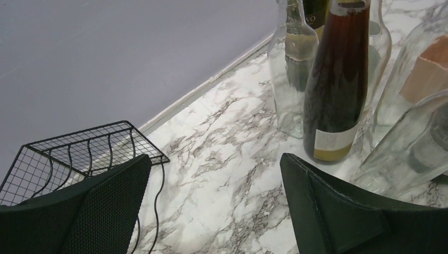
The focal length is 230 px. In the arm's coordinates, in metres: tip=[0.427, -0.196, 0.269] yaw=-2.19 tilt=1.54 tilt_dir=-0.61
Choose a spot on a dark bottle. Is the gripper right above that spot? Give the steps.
Dark bottle: pixel (338, 90)
Going straight down, the gripper lands at: (264, 243)
Gap right in the image: about 0.118 m
Gap up in the image: about 0.111 m
Image right, in the arm's axes = (cos(yaw), sin(yaw)) = (cos(-2.19), sin(-2.19)) = (-0.580, -0.814)
Image up, in the arm's axes = (-sin(yaw), cos(yaw)) = (0.814, -0.580)
Move = gap right * image right + gap up * image up = 0.118 * (-0.580, -0.814) + 0.111 * (0.814, -0.580) = (0.022, -0.160) m
New position = tip + move = (0.427, -0.196) + (0.022, -0.160) = (0.449, -0.356) m
Distance to move = sqrt(0.022^2 + (-0.160)^2) = 0.162 m
Lined up (within 0.02 m)? 0.162 >= 0.02, so no
